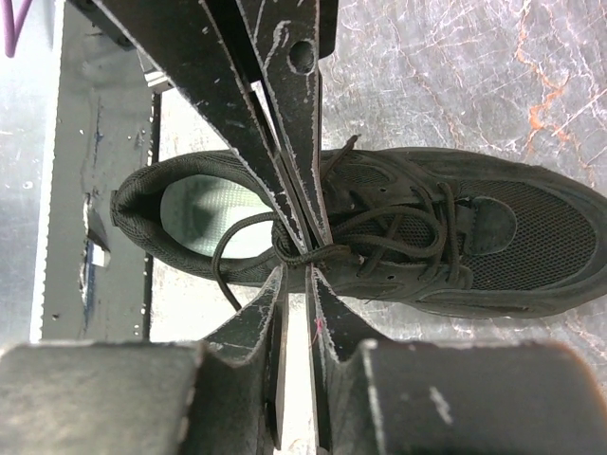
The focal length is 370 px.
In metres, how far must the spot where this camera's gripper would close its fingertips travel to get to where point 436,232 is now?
0.073

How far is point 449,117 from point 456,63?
40 millimetres

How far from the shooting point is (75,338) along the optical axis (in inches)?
13.11

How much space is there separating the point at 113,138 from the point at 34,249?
13.5 cm

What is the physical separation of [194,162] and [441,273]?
141 mm

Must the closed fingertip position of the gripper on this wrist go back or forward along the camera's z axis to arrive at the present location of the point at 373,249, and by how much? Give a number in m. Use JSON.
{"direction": "forward", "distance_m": 0.020}

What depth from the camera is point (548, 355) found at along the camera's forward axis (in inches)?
1.34

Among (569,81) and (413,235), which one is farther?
(569,81)

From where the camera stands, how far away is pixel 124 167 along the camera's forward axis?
34.0cm

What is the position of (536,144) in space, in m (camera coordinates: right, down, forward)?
(0.154, -0.055, 0.241)

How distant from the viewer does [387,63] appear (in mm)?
277

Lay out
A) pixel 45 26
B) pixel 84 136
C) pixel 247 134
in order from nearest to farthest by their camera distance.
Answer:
pixel 247 134 → pixel 84 136 → pixel 45 26

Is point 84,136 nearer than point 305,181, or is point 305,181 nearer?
point 305,181

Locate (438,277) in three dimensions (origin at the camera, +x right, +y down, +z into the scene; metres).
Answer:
(0.065, 0.023, 0.175)

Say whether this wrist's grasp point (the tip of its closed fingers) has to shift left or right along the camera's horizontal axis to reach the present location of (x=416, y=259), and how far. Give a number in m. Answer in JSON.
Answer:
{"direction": "right", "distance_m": 0.056}

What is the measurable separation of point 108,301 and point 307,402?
7.73 inches

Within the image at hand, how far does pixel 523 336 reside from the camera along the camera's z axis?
9.12 inches

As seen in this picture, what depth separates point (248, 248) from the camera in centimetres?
24.3

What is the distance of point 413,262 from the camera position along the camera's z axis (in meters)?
0.173

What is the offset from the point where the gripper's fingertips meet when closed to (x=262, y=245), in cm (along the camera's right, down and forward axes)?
(-2.4, -1.0, 9.3)

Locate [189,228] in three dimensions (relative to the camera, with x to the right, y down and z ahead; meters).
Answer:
(-0.075, 0.000, 0.249)

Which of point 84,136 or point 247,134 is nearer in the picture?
point 247,134

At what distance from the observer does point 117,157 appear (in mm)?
343

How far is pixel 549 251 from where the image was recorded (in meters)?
0.176

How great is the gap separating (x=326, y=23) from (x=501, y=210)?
0.387 ft

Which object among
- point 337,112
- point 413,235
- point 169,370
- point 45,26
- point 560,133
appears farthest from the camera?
point 45,26
